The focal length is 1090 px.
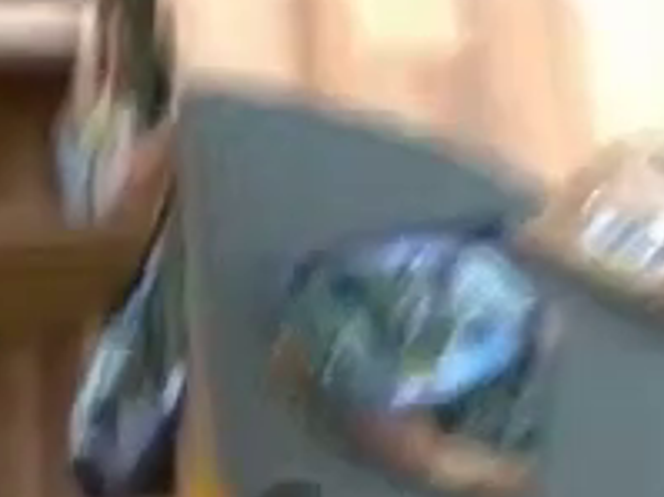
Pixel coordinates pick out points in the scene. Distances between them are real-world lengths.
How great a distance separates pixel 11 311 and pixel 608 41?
240 mm

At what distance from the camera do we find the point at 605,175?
0.351m

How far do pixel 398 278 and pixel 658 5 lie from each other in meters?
0.192

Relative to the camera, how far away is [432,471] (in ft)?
0.893

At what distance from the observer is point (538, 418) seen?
0.941ft

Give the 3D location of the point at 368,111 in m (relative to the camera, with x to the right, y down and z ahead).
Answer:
(0.013, -0.045, 0.365)

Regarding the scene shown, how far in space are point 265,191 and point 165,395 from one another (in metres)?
0.125

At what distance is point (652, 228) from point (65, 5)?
0.605ft

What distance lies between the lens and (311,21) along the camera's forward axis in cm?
39.1

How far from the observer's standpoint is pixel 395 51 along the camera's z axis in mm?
387

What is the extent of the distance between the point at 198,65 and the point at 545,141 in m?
0.118

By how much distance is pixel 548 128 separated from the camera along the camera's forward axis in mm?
370

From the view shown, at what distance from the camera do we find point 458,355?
283 mm

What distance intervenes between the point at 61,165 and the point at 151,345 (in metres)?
0.089

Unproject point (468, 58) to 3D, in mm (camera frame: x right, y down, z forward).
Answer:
(50, -67, 388)

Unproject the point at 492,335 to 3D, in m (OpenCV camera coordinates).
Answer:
(0.043, 0.023, 0.286)

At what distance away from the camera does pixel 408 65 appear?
0.382 m

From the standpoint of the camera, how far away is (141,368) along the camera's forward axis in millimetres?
235
